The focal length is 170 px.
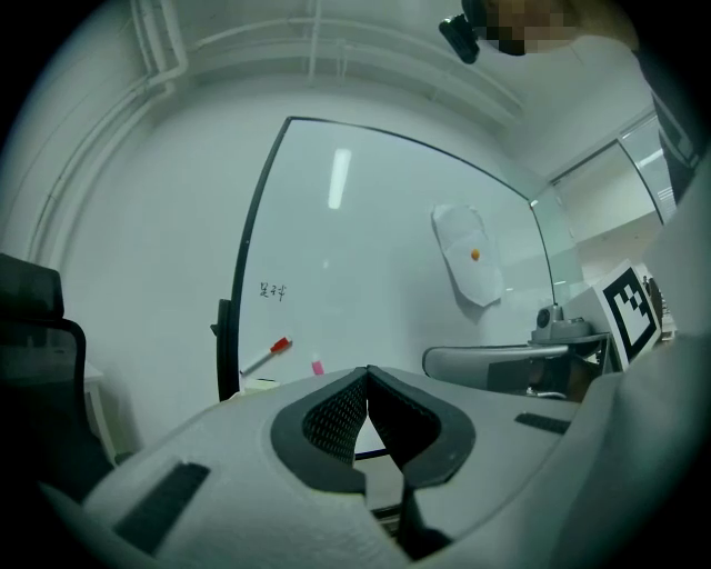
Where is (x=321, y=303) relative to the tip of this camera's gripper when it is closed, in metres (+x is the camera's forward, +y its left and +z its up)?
(0.193, 0.080, 0.018)

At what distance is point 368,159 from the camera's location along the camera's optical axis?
397mm

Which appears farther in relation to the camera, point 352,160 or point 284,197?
point 352,160

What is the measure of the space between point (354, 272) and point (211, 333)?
0.302 m

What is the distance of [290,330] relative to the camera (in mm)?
280

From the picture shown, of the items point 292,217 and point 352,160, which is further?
point 352,160

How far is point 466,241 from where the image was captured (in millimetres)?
418

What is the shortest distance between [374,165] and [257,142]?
0.337 m

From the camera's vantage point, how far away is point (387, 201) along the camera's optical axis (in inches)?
15.01

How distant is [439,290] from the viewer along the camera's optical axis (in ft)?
1.209

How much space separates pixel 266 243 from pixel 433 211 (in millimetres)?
412

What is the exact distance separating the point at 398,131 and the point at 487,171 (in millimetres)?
448

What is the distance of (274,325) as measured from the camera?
276mm

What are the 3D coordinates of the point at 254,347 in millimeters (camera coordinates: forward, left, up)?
(259, 188, -112)

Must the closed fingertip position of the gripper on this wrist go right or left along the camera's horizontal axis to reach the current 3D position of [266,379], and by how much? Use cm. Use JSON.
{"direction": "left", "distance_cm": 17.6}

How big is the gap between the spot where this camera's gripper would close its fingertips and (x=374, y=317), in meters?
0.213

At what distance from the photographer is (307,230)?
32.3cm

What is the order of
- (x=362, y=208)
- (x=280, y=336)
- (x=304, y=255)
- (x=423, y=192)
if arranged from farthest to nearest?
(x=423, y=192) → (x=362, y=208) → (x=304, y=255) → (x=280, y=336)

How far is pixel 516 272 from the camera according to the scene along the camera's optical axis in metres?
0.464

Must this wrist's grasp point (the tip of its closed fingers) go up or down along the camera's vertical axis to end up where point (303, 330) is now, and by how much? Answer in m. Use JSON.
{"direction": "down", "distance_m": 0.029}

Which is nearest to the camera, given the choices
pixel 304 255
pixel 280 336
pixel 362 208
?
pixel 280 336

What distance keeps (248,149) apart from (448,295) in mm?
643

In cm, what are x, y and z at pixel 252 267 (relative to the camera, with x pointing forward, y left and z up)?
(28.4, 20.4, 3.3)

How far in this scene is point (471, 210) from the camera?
454mm

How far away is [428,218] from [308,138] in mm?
401

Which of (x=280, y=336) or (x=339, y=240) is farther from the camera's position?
(x=339, y=240)

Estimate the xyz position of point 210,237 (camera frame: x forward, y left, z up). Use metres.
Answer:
(0.275, 0.315, 0.100)
